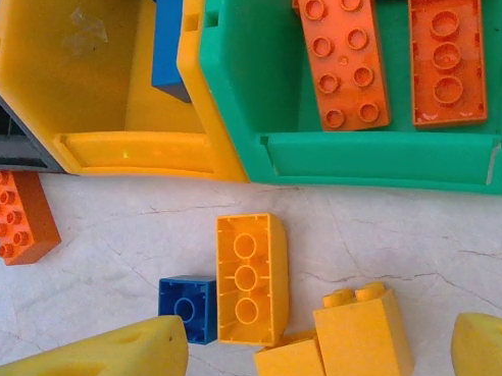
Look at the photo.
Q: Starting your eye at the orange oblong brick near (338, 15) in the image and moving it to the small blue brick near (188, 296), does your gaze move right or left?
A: left
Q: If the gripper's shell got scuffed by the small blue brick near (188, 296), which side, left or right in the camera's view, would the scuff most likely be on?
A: left
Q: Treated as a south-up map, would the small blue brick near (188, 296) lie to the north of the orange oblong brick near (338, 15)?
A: yes
